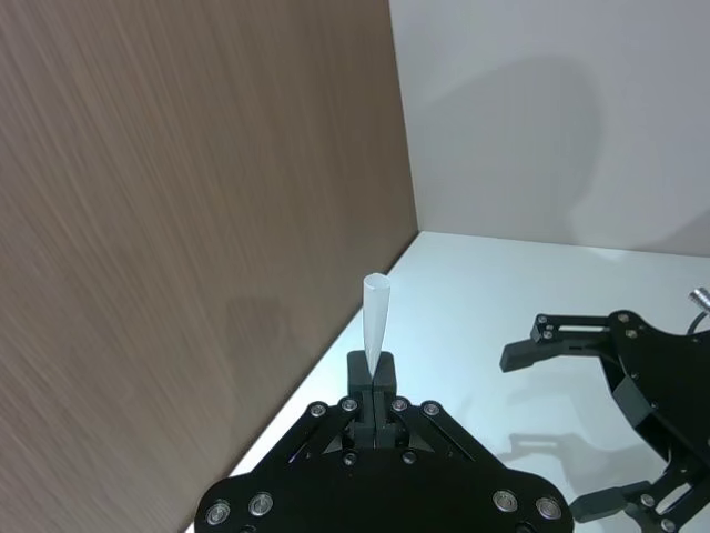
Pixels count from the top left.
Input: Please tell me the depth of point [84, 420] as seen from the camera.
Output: About 30.4 centimeters.
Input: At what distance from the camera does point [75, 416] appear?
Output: Somewhere near 29.8 centimeters.
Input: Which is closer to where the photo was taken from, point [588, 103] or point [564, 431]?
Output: Point [564, 431] is closer to the camera.
